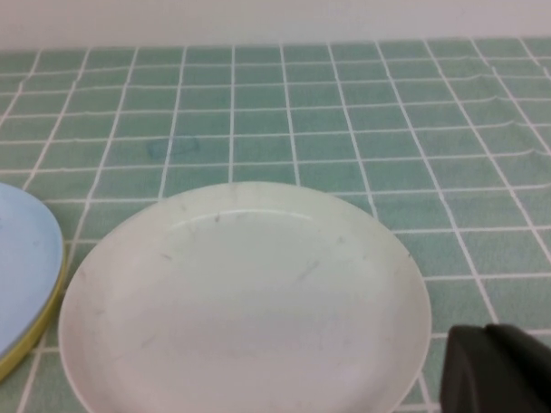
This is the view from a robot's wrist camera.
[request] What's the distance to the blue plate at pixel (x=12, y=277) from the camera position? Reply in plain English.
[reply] 32.9 cm or so.
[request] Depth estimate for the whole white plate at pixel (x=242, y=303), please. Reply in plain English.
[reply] The depth is 31.6 cm.
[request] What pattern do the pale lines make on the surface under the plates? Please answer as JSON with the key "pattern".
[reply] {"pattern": "grid"}
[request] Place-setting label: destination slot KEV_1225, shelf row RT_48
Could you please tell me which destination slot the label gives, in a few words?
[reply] Slot KEV_1225
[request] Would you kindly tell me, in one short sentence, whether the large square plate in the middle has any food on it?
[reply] The large plate in the middle is rounded rather than square, and it has no food on it.
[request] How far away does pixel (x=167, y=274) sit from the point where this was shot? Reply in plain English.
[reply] Depth: 33.1 cm.
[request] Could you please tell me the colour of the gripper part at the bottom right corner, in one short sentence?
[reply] The gripper part is black.
